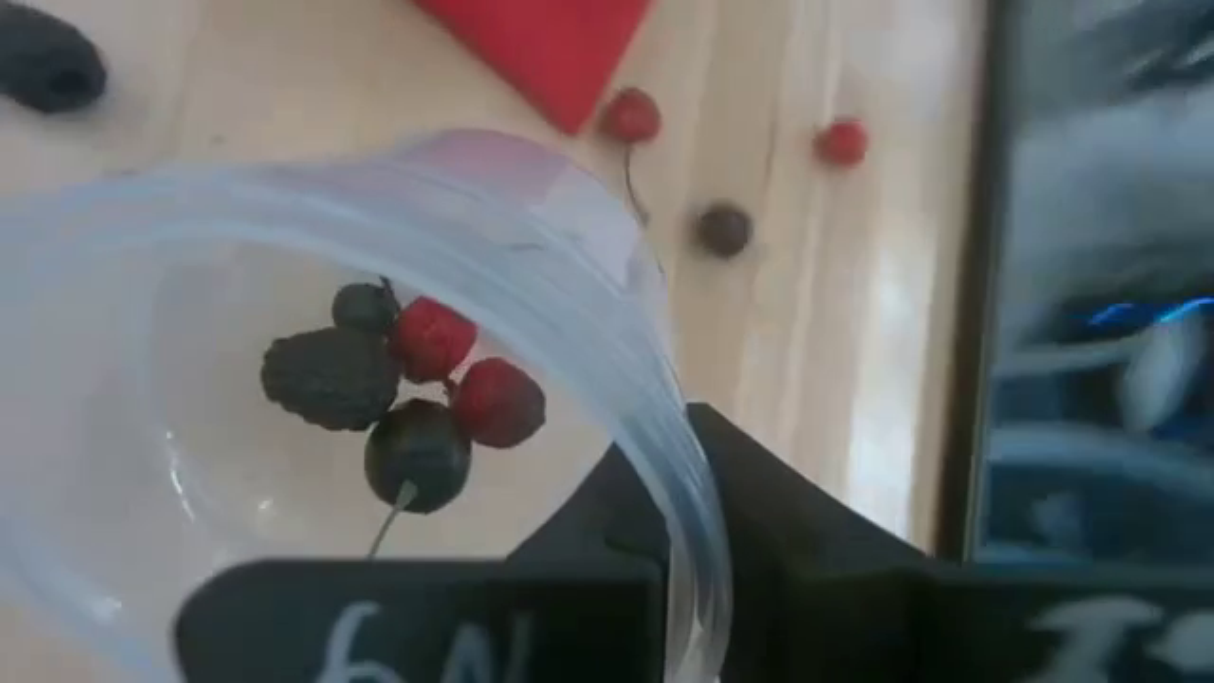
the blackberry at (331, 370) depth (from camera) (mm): 129
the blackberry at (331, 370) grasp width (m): 0.028
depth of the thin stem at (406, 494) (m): 0.136
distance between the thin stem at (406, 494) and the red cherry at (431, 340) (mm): 34
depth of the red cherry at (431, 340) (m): 0.135
